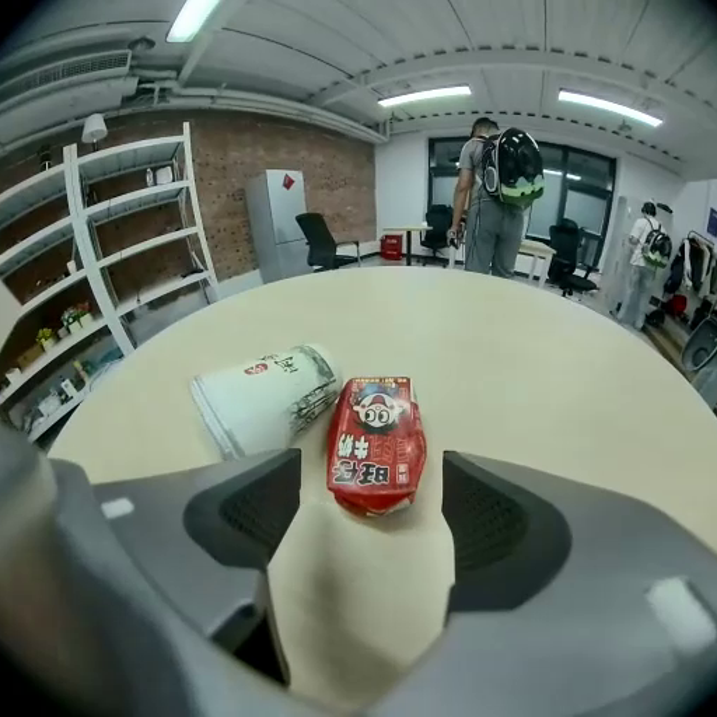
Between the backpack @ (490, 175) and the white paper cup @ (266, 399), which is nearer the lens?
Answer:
The white paper cup.
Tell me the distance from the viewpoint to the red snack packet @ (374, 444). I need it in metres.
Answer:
The red snack packet @ (374, 444) sits about 0.123 m away.
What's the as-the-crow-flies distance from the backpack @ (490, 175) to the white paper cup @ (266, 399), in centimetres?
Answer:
Close to 158.5 cm.
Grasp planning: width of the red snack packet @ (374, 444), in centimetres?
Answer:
I'd estimate 6.1 cm.
